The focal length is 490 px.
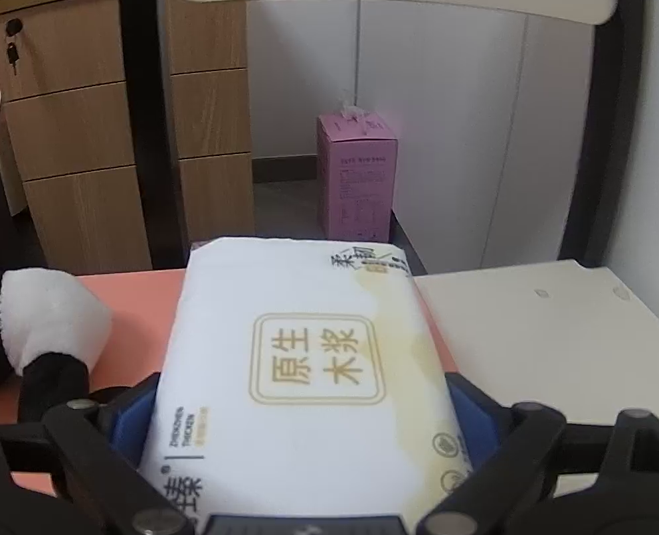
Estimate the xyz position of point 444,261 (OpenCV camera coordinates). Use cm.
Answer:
(18.5, -0.9, 78.8)

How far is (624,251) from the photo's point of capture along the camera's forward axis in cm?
35.2

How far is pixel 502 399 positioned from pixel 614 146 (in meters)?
0.209

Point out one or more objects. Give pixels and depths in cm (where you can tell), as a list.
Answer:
- orange lid [131,299]: 25.3 cm
- wooden drawer cabinet [79,127]: 69.7 cm
- white tissue pack [311,358]
- purple carton [357,179]: 97.0 cm

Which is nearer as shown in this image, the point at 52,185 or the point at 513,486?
the point at 513,486

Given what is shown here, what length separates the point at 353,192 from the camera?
3.242 feet

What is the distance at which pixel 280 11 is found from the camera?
3.421 feet

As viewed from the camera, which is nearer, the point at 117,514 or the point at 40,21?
the point at 117,514

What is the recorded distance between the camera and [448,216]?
2.453 ft

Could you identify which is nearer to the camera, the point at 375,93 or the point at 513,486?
the point at 513,486

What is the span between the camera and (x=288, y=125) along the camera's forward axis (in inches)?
46.87

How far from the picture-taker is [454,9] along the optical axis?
0.627 metres

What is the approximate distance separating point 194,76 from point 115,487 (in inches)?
28.97

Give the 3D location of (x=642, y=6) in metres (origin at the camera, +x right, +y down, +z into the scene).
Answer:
(0.224, -0.182, 0.263)

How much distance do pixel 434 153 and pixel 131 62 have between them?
60.9 centimetres

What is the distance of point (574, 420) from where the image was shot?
23.6cm

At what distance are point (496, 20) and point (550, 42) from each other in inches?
4.67

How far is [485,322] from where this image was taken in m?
0.302
